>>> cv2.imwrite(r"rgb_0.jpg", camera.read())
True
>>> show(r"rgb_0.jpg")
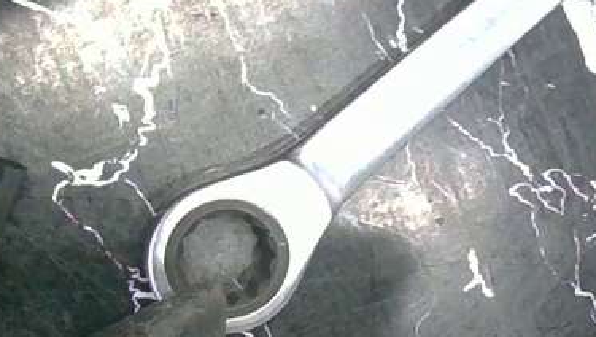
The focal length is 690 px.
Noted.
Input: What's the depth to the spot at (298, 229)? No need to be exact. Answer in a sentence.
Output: Measured from the camera, the spot at (298, 229) is 169 mm away.
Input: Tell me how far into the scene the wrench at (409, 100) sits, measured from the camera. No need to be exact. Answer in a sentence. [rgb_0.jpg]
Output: The wrench at (409, 100) has a depth from the camera of 184 mm.
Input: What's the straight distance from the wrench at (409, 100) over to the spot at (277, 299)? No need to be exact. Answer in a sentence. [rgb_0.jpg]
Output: Measured in 3D, the distance from the wrench at (409, 100) to the spot at (277, 299) is 63 mm.
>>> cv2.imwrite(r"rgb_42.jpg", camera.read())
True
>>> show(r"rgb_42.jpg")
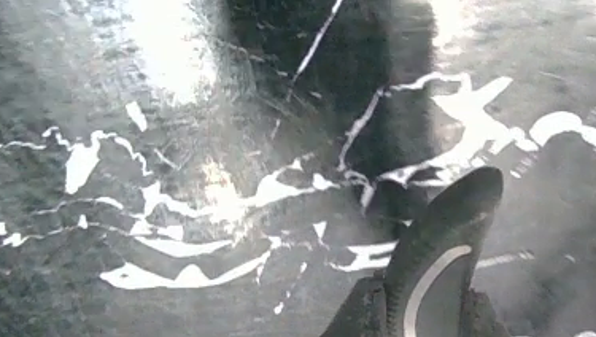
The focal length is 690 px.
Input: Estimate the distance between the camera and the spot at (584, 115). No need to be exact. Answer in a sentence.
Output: Measured from the camera, the spot at (584, 115) is 138 mm away.
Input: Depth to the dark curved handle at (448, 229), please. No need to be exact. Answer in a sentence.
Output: In camera coordinates, the dark curved handle at (448, 229) has a depth of 130 mm.
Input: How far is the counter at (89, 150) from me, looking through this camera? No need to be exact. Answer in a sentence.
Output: The distance between the lens and the counter at (89, 150) is 139 mm.
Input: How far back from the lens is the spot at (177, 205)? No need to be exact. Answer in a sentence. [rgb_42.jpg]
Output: The camera sees the spot at (177, 205) at a depth of 149 mm.
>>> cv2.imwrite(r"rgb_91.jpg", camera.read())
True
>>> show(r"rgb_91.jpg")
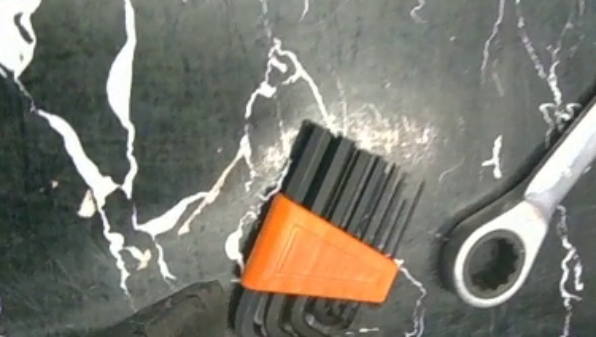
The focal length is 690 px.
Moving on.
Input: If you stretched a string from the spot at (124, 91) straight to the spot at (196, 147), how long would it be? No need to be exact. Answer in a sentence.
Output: The real-world distance between the spot at (124, 91) and the spot at (196, 147) is approximately 25 mm.
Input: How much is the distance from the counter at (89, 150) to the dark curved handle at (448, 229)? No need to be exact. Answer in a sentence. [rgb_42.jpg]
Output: distance from the counter at (89, 150) to the dark curved handle at (448, 229) is roughly 69 mm
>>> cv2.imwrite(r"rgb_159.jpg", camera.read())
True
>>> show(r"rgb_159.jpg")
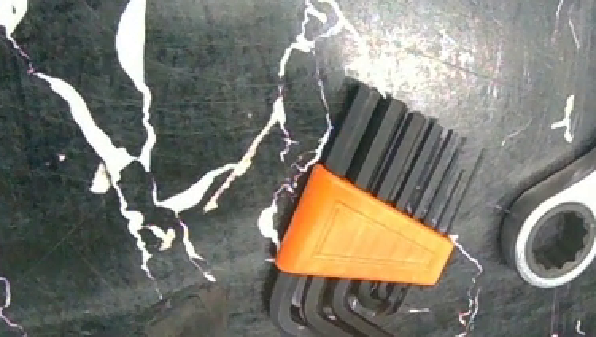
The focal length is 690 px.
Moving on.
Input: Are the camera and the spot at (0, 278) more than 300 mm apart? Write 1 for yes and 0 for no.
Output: 0
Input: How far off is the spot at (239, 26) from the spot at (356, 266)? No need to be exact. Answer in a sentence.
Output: The 3D distance between the spot at (356, 266) and the spot at (239, 26) comes to 74 mm.
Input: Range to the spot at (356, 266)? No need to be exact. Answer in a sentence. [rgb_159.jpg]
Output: From the lens, the spot at (356, 266) is about 200 mm away.
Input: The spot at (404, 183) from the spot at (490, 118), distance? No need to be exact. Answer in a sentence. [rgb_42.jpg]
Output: The estimated distance from the spot at (490, 118) to the spot at (404, 183) is 24 mm.
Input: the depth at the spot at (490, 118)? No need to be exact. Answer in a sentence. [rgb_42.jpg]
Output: The z-distance from the camera to the spot at (490, 118) is 138 mm.
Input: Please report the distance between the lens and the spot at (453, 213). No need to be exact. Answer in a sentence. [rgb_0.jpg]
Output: From the lens, the spot at (453, 213) is about 193 mm away.
